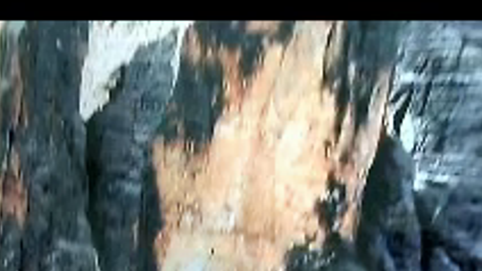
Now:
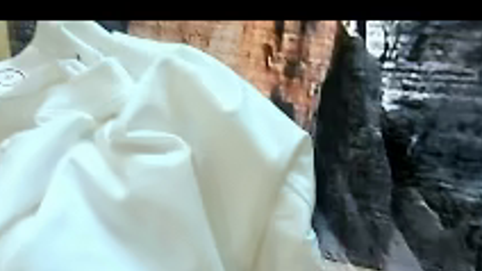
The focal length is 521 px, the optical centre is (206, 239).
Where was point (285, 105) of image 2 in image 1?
[338, 185]
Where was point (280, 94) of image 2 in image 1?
[335, 178]
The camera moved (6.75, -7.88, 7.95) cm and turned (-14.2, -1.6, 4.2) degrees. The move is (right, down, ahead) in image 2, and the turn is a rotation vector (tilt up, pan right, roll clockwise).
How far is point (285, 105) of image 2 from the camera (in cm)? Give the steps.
Same point in image 1: (338, 185)
Lens distortion: small
With the camera's turn undone = (338, 185) rotated by (14.2, 1.6, -4.2) degrees = (353, 36)
Parallax in y = 36 - 105 = -69 px
Pixels from centre = 36 - 239 = -203 px
Depth = (focal length · move down - pixels from centre · move ahead) / parallax = (521 · (-7.88) - (-203) · 7.95) / (-69) = (-4105.48 - (-1613.85)) / (-69) = -2491.63 / (-69) = 36.1 cm
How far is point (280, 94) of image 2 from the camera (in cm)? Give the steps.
Same point in image 1: (335, 178)
Lens distortion: small
With the camera's turn undone = (335, 178) rotated by (14.2, 1.6, -4.2) degrees = (349, 28)
Parallax in x = 349 - 280 = 69 px
Pixels from centre = 349 - 206 = 143 px
Depth = (focal length · move right - pixels from centre · move ahead) / parallax = (521 · 6.75 - 143 · 7.95) / 69 = (3516.75 - 1136.85) / 69 = 2379.9 / 69 = 34.5 cm
